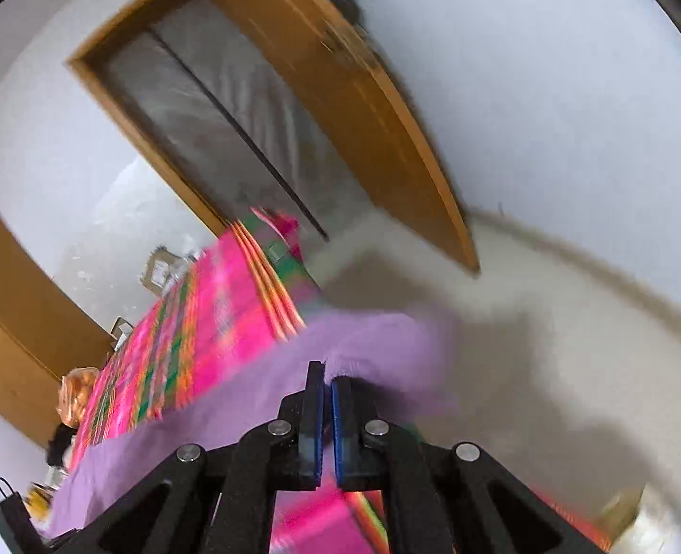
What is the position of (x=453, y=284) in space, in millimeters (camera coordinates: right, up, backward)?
(417, -25, -1025)

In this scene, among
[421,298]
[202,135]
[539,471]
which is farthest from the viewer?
[202,135]

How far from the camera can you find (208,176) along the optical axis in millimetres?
1512

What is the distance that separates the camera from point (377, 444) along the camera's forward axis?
0.068 meters

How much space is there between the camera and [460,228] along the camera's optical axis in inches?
35.90

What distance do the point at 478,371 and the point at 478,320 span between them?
0.183m

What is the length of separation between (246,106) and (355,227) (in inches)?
39.84

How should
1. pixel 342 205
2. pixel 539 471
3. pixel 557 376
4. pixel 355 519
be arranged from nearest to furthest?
1. pixel 355 519
2. pixel 539 471
3. pixel 557 376
4. pixel 342 205

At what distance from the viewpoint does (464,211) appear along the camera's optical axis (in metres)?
1.256

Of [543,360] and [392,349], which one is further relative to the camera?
[543,360]

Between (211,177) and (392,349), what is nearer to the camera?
(392,349)

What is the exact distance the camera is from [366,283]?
4.430 ft

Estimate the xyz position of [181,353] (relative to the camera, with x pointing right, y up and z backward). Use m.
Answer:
(-0.198, -0.094, -0.317)

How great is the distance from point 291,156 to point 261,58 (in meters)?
0.675

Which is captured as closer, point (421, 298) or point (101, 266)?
point (421, 298)

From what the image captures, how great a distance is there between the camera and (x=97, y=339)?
1.233 m

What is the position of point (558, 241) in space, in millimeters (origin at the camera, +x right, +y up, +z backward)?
(723, 128, -768)

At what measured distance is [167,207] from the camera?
4.162 feet

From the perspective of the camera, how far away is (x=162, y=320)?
0.492m

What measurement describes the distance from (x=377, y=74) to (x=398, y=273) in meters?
0.829

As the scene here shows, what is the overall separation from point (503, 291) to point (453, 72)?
715 mm

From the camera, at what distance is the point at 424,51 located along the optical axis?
68.8cm

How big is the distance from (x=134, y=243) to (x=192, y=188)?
432mm
